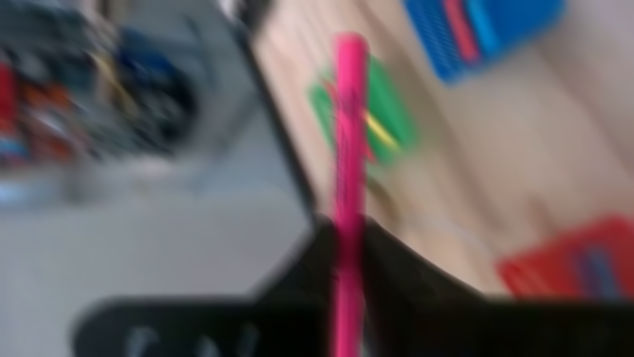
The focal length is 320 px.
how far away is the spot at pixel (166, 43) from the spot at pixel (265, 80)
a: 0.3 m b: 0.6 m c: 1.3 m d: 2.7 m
d
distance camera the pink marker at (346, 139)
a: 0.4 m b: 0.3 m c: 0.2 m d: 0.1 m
d
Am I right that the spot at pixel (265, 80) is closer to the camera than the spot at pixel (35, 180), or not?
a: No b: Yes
b
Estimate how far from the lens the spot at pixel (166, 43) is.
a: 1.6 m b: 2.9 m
b
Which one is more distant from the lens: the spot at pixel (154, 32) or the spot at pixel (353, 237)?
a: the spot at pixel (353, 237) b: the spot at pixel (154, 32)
b
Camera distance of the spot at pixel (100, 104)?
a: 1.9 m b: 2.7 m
b
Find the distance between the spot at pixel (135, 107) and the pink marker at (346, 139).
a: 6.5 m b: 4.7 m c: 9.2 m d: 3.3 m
d
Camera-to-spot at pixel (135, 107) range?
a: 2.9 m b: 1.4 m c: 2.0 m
a
